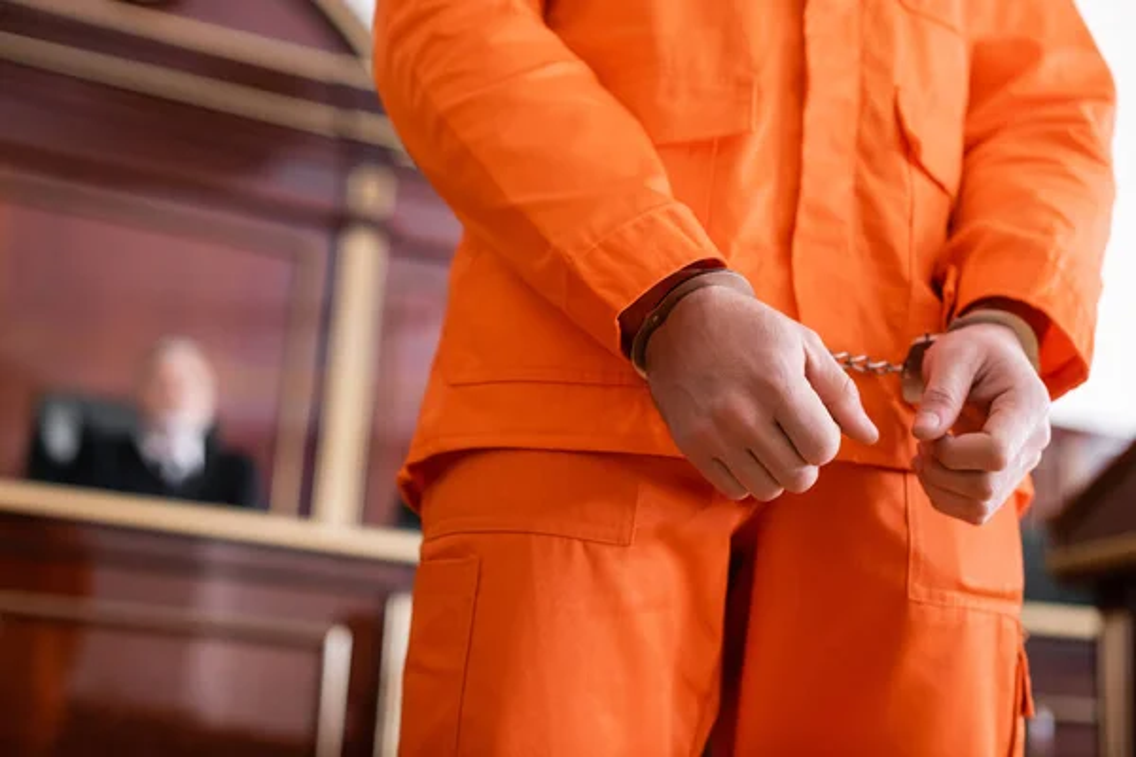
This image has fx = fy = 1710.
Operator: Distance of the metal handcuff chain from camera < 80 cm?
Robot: no
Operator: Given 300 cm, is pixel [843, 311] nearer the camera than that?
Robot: yes
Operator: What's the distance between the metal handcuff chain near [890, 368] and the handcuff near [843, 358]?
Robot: Between the metal handcuff chain near [890, 368] and the handcuff near [843, 358], the distance is 3.2 cm.
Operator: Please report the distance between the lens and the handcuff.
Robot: The handcuff lies at roughly 105.6 cm from the camera.
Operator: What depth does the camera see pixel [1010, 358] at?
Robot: The distance between the lens and pixel [1010, 358] is 104.7 cm.
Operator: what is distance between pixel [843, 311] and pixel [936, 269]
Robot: Pixel [843, 311] and pixel [936, 269] sit about 8.1 cm from each other.
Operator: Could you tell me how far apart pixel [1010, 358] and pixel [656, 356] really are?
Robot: Pixel [1010, 358] and pixel [656, 356] are 22.0 cm apart.
